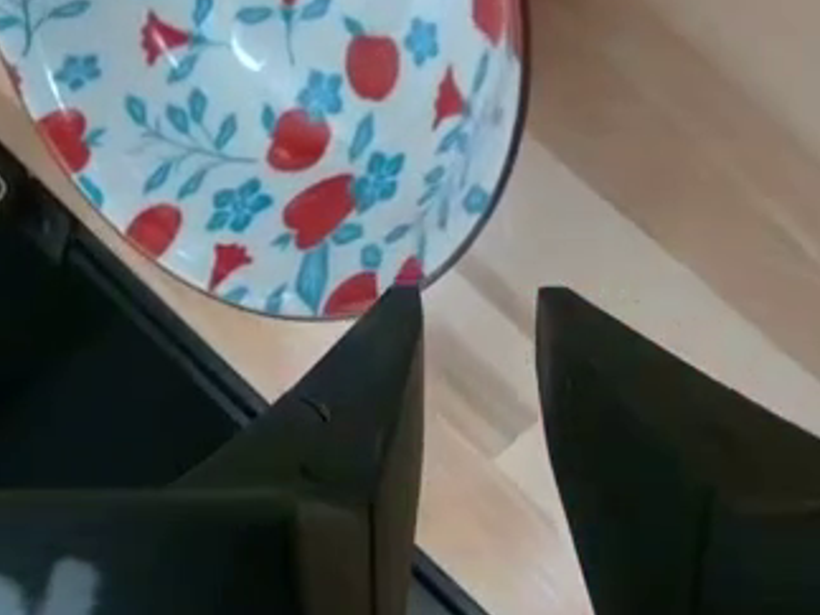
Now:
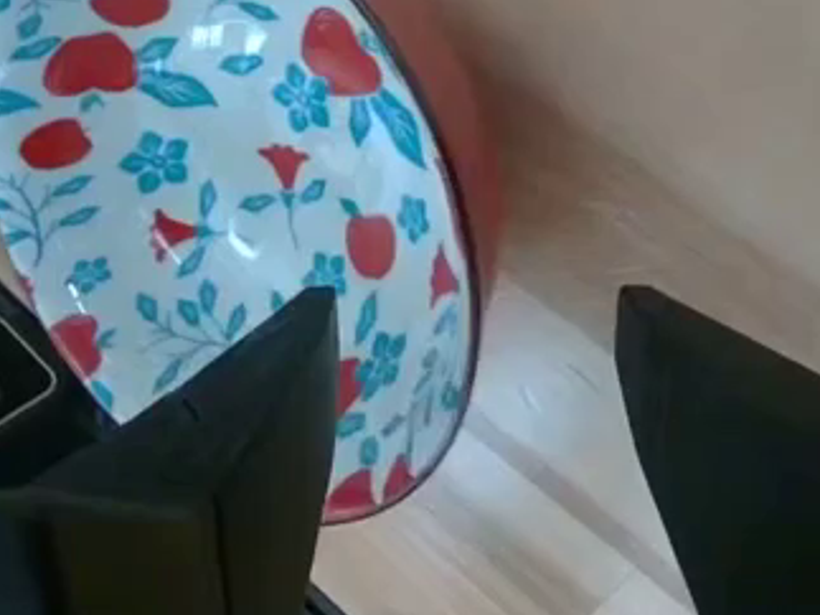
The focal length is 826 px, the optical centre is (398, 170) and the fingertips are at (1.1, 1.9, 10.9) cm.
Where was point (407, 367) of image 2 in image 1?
[406, 183]
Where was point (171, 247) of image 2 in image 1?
[165, 51]
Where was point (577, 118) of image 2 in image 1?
out of view
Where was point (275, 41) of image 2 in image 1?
out of view
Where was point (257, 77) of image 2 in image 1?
out of view
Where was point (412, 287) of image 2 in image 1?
[414, 109]
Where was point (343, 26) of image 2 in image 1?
out of view
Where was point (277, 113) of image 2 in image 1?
out of view
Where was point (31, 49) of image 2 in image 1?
out of view
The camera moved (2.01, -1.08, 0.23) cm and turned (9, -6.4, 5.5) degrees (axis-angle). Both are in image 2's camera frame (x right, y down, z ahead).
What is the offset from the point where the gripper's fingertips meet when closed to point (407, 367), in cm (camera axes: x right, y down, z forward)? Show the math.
Match in image 1: (406, 183)
Lens distortion: small
Without the rotation = (406, 183) rotated by (-9, 6.4, -5.5) degrees = (507, 309)
Shift in x = 507 - 407 = 100 px
Pixels from centre = 507 - 398 = 109 px
Depth = (focal length * move right - pixels from centre * move ahead) / shift = (826 * 2.01 - 109 * 0.23) / 100 = (1660.26 - 25.07) / 100 = 1635.19 / 100 = 16.4 cm
Right of the camera = (x - centre x) * depth / focal length = (407 - 398) * 16.4 / 826 = 0.2 cm
Down from the camera = (y - centre y) * depth / focal length = (367 - 170) * 16.4 / 826 = 3.9 cm
Offset = (right, down, depth) - fingertips = (0.2, 3.9, 16.4) - (1.1, 1.9, 10.9) = (-0.9, 2.0, 5.5) cm
Is that point where the fingertips would close? no
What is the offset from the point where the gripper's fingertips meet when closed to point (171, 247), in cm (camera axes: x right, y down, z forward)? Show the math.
Match in image 1: (165, 51)
Lens distortion: small
Without the rotation = (165, 51) rotated by (-9, 6.4, -5.5) degrees = (260, 201)
Shift in x = 260 - 171 = 89 px
Pixels from centre = 260 - 398 = -138 px
Depth = (focal length * move right - pixels from centre * move ahead) / shift = (826 * 2.01 - (-138) * 0.23) / 89 = (1660.26 - (-31.74)) / 89 = 1692 / 89 = 19.0 cm
Right of the camera = (x - centre x) * depth / focal length = (171 - 398) * 19.0 / 826 = -5.2 cm
Down from the camera = (y - centre y) * depth / focal length = (247 - 170) * 19.0 / 826 = 1.8 cm
Offset = (right, down, depth) - fingertips = (-5.2, 1.8, 19.0) - (1.1, 1.9, 10.9) = (-6.3, -0.1, 8.1) cm
Is that point where the fingertips would close? no
